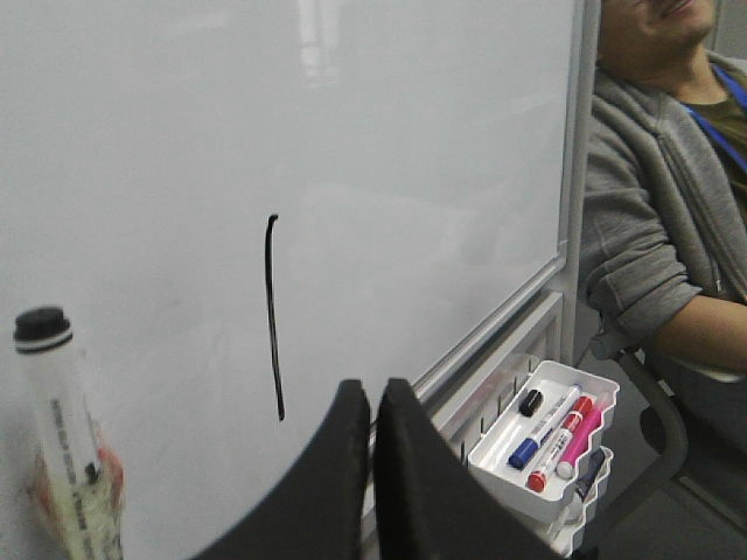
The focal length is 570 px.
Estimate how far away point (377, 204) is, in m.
0.33
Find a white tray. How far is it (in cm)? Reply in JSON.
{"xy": [504, 481], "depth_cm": 49.6}
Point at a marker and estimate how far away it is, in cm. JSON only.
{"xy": [545, 426], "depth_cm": 57.3}
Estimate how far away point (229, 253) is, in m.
0.25
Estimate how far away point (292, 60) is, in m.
0.26
